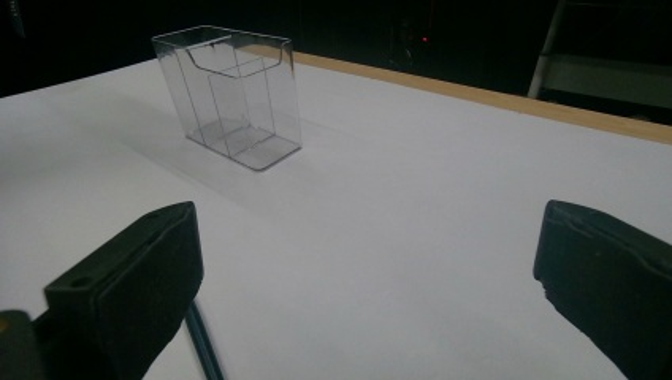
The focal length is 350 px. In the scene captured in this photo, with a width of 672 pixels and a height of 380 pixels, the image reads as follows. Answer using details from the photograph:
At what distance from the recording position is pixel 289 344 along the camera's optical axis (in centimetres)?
17.9

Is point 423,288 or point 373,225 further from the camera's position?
point 373,225

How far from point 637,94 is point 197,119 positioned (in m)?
1.725

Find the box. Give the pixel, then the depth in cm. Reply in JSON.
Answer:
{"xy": [230, 95], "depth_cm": 27.2}

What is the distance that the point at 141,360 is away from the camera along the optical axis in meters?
0.061

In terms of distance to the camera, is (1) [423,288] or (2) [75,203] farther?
(2) [75,203]

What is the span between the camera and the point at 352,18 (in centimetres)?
164.6

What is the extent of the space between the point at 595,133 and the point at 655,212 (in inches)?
4.89

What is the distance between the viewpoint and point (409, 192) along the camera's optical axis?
28.0 cm

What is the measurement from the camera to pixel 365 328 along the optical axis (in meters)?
0.185

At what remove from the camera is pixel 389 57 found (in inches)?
68.22

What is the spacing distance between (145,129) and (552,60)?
1.662m

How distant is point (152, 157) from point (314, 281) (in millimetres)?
229

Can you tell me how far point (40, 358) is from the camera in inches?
1.77

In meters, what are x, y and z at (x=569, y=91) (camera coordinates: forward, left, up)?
(1.506, -1.033, 0.436)

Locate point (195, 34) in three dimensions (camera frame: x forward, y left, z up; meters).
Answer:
(0.340, 0.139, 0.155)

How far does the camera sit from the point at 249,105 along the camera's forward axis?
0.275 metres
